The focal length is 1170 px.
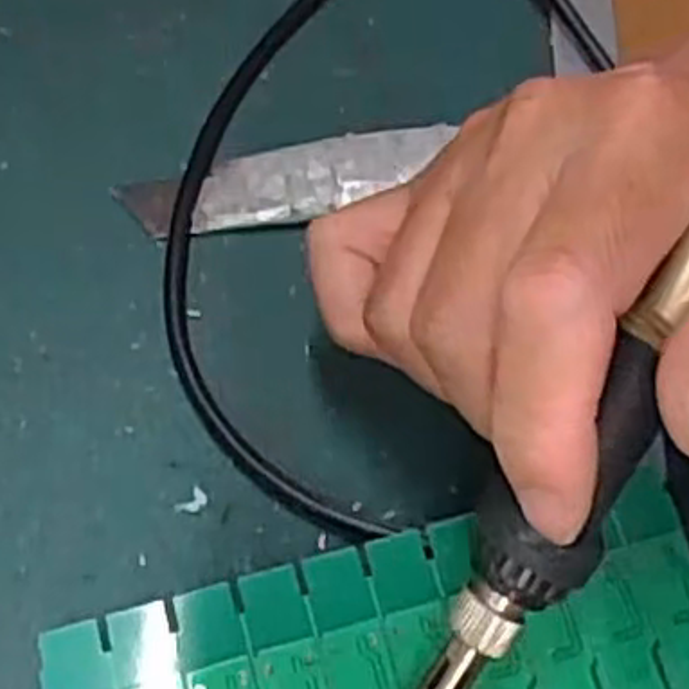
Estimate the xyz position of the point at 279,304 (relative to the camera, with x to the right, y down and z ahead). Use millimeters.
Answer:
(-17, -10, 298)

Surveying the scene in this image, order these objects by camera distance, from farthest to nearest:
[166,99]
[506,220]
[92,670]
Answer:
[166,99] → [92,670] → [506,220]

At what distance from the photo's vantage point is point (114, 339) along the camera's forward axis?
11.42 inches

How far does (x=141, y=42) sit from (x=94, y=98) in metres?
0.02

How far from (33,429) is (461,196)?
11.9cm

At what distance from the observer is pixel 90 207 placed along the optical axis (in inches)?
12.12

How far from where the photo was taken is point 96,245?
0.992 ft

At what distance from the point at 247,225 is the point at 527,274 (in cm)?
12.5

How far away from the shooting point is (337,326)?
0.25 meters

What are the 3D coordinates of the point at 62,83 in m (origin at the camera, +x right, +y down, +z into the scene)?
(-0.080, -0.074, 0.324)

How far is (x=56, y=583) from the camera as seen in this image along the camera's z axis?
263 mm

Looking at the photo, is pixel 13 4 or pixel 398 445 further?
pixel 13 4

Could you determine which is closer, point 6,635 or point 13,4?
point 6,635

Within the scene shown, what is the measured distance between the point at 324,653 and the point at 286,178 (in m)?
0.12

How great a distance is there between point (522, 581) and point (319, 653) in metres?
0.06

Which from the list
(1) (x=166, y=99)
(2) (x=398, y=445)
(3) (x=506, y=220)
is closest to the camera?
(3) (x=506, y=220)

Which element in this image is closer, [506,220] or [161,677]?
[506,220]

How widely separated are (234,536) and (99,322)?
6.4 centimetres

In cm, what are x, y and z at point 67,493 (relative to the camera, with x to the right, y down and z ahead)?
(-6.4, 3.4, 27.3)

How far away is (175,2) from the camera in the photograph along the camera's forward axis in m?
0.34

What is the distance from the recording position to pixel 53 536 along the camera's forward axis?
0.27 m

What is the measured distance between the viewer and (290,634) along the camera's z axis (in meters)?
0.25

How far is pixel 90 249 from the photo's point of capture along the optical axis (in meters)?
0.30
